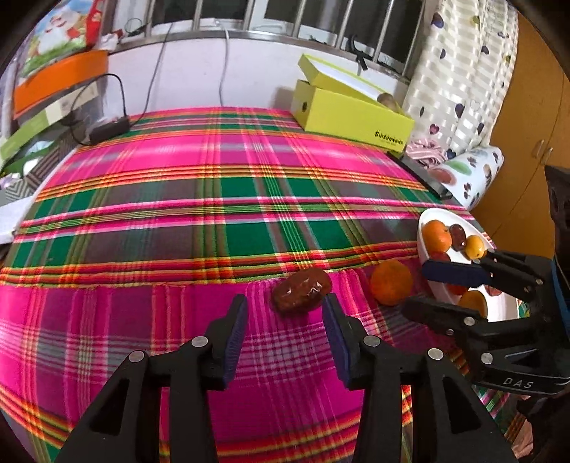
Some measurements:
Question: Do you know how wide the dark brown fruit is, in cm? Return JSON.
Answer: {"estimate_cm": 2.6}

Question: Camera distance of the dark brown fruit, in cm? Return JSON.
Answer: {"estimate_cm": 13.3}

